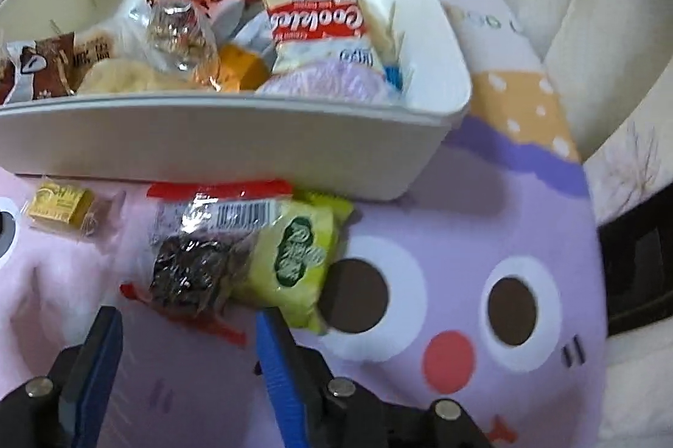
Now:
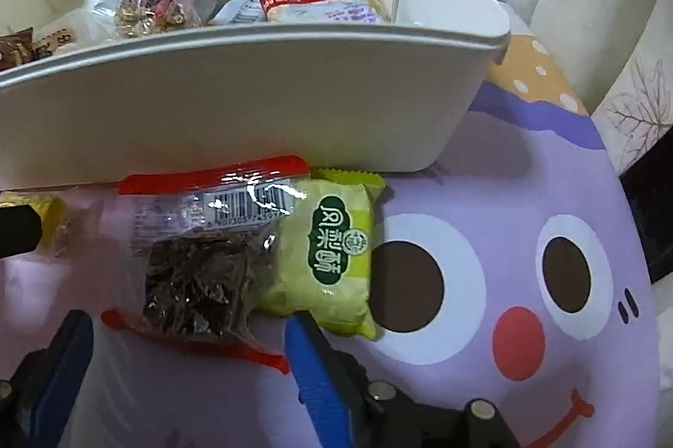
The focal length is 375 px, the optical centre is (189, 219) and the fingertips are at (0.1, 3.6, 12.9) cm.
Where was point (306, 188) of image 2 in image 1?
[286, 207]
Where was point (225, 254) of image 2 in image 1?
[212, 252]
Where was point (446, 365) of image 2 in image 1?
[377, 366]
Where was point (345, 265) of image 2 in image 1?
[302, 274]
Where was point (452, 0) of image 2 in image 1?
[437, 60]
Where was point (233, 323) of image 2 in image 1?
[209, 305]
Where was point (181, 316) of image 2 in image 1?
[174, 295]
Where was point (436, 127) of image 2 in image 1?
[401, 173]
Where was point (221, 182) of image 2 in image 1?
[222, 194]
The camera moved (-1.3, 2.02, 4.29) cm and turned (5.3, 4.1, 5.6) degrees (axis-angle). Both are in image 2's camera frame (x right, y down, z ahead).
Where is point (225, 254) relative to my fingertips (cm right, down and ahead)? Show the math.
Match in image 1: (212, 252)
Lens distortion: small
With the camera's turn undone = (212, 252) rotated by (-5.3, -4.1, -5.6) degrees = (190, 286)
Disparity in x = 190 - 225 = -35 px
Pixels from centre = 190 - 189 = 1 px
Depth = (focal length * move right - pixels from centre * move ahead) / disparity = (375 * (-1.3) - 1 * 4.29) / (-35) = (-487.5 - 4.29) / (-35) = -491.79 / (-35) = 14.1 cm
Right of the camera = (x - centre x) * depth / focal length = (225 - 189) * 14.1 / 375 = 1.4 cm
Down from the camera = (y - centre y) * depth / focal length = (254 - 219) * 14.1 / 375 = 1.3 cm
From the fingertips = (right, down, depth) - fingertips = (1.4, 1.3, 14.1) - (0.1, 3.6, 12.9) = (1.3, -2.3, 1.2) cm
Would closing now pinch that exact spot? no
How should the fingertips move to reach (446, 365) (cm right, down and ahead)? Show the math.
Match in image 1: (377, 366)
Lens distortion: too large to triangulate
Estimated depth ≈ 11.5 cm
Right of the camera ≈ 10.3 cm
Down from the camera ≈ 5.8 cm
From the fingertips = (right, down, depth) - fingertips = (10.3, 5.8, 11.5) - (0.1, 3.6, 12.9) = (10.2, 2.2, -1.4) cm
Would closing now pinch that exact spot? no
